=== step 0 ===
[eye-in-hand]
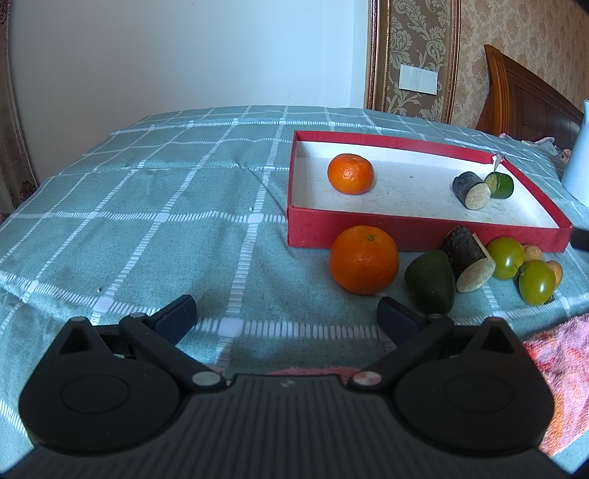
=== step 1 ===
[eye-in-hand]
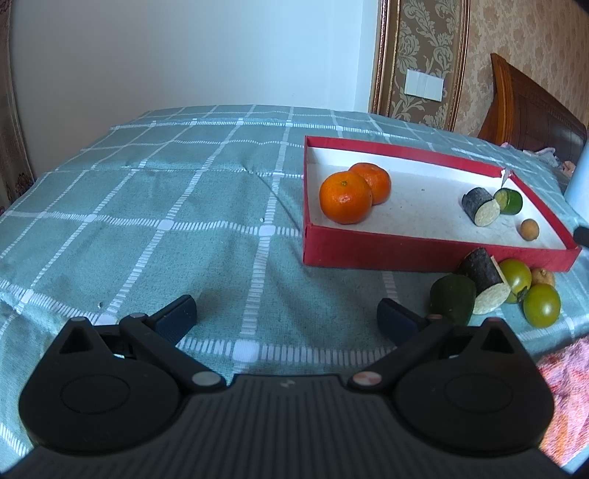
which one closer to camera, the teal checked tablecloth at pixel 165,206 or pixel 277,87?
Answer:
the teal checked tablecloth at pixel 165,206
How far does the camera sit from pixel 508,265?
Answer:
6.3 inches
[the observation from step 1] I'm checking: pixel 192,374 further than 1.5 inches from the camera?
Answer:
yes
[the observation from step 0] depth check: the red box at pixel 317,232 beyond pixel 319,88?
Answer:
no
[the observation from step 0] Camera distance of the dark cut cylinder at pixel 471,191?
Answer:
9.2 inches
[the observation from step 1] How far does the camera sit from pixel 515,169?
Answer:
17.3 inches
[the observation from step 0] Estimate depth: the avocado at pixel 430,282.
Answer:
5.6 inches
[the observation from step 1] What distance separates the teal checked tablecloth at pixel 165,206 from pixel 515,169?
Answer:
25.9 inches
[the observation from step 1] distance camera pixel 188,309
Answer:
5.2 inches
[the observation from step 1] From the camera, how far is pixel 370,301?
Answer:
6.5 inches
